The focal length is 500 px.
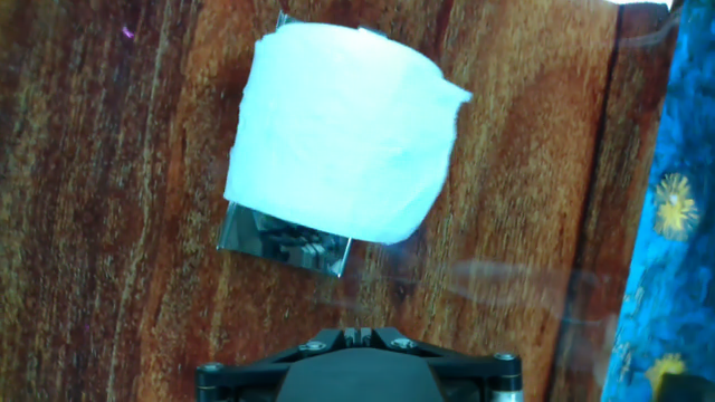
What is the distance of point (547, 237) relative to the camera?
45.0 centimetres

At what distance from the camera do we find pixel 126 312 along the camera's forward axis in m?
0.373

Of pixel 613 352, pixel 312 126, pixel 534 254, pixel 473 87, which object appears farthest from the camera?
pixel 613 352

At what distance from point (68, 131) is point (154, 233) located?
9.1 cm

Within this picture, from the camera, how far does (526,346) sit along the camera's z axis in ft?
1.500

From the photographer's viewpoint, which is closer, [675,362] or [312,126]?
[312,126]

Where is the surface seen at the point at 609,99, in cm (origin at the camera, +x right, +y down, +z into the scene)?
(21.9, -9.6, 44.9)

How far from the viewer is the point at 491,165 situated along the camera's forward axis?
16.95 inches

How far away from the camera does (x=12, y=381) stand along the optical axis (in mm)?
361

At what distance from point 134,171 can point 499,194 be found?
292 millimetres

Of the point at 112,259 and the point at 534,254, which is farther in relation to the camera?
the point at 534,254

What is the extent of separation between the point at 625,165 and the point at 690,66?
0.114 meters

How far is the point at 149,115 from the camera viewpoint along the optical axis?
0.364m

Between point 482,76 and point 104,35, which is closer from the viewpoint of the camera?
point 104,35

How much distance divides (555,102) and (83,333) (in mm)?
419

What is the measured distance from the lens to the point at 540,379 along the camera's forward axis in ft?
1.522

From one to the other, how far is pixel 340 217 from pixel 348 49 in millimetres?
93

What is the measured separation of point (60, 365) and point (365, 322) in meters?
0.229

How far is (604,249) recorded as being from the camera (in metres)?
0.465

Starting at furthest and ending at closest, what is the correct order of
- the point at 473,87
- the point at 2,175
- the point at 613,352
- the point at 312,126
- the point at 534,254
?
the point at 613,352, the point at 534,254, the point at 473,87, the point at 2,175, the point at 312,126

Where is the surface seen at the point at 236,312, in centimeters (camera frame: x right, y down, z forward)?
(-9.8, 8.1, 39.3)

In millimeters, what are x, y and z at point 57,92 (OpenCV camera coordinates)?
(-210, -80, 349)

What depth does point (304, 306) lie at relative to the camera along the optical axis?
405mm
